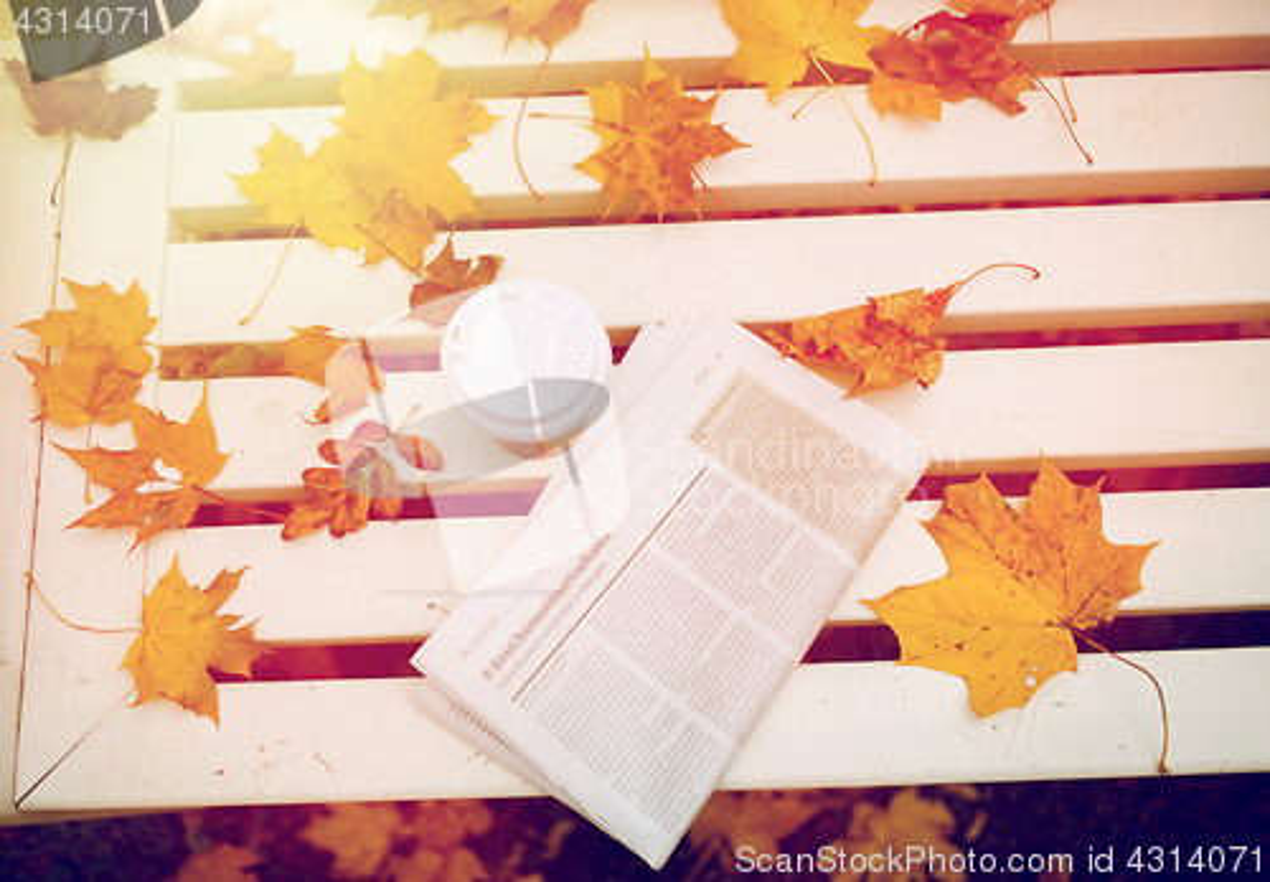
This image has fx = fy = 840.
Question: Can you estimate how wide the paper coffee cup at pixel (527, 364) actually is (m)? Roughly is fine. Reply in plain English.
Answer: The span of the paper coffee cup at pixel (527, 364) from edge to edge is 0.09 metres.

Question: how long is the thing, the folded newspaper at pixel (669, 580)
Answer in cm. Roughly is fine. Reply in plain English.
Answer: Measured end to end, the folded newspaper at pixel (669, 580) is approximately 27 centimetres.

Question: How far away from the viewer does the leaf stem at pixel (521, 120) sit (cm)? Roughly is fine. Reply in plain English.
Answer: Along the camera's viewing axis, the leaf stem at pixel (521, 120) is 52 centimetres out.

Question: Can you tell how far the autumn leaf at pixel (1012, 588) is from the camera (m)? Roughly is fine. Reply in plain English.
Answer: Measured from the camera, the autumn leaf at pixel (1012, 588) is 0.46 metres away.

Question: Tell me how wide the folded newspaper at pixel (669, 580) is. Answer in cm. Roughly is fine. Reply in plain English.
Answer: The width across the folded newspaper at pixel (669, 580) works out to 17 centimetres.

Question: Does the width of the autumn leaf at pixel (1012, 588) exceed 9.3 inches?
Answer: Nope.

